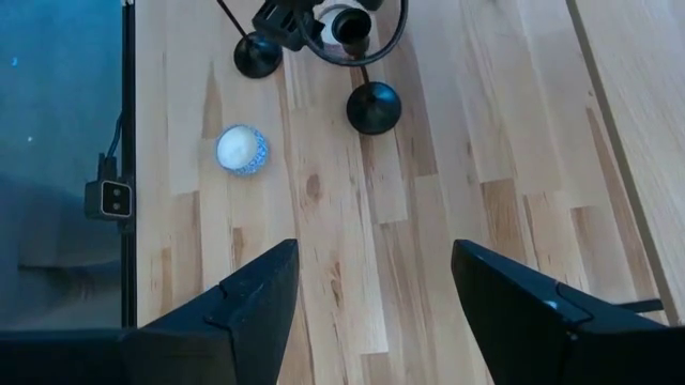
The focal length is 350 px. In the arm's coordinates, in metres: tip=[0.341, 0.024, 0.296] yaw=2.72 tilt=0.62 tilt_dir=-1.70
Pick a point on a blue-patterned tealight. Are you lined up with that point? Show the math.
Blue-patterned tealight: at (241, 142)
Where the gripper would land if lowered vertically: (411, 269)
Offset right in the image: about -0.201 m
Offset up in the image: about 0.153 m
Image right, in the arm's axes = (cos(yaw), sin(yaw)) = (cos(2.72), sin(2.72)) = (-0.912, 0.409)
Image up, in the arm's axes = (-sin(yaw), cos(yaw)) = (-0.409, -0.912)
Move = offset right * image right + offset up * image up = -0.201 * (-0.912, 0.409) + 0.153 * (-0.409, -0.912) = (0.121, -0.222) m
Goal = tip + move = (0.341, 0.024) + (0.121, -0.222) = (0.462, -0.198) m
Distance to move = sqrt(0.121^2 + (-0.222)^2) = 0.253 m
Lined up (within 0.02 m)? 0.253 >= 0.02, so no
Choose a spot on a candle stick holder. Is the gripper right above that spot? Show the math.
Candle stick holder: at (258, 54)
Where the gripper would land if lowered vertically: (411, 269)
Offset right in the image: about -0.191 m
Offset up in the image: about 0.281 m
Image right, in the arm's axes = (cos(yaw), sin(yaw)) = (cos(2.72), sin(2.72)) = (-0.912, 0.409)
Image up, in the arm's axes = (-sin(yaw), cos(yaw)) = (-0.409, -0.912)
Move = offset right * image right + offset up * image up = -0.191 * (-0.912, 0.409) + 0.281 * (-0.409, -0.912) = (0.059, -0.334) m
Goal = tip + move = (0.341, 0.024) + (0.059, -0.334) = (0.400, -0.310) m
Distance to move = sqrt(0.059^2 + (-0.334)^2) = 0.339 m
Lined up (within 0.02 m)? 0.339 >= 0.02, so no
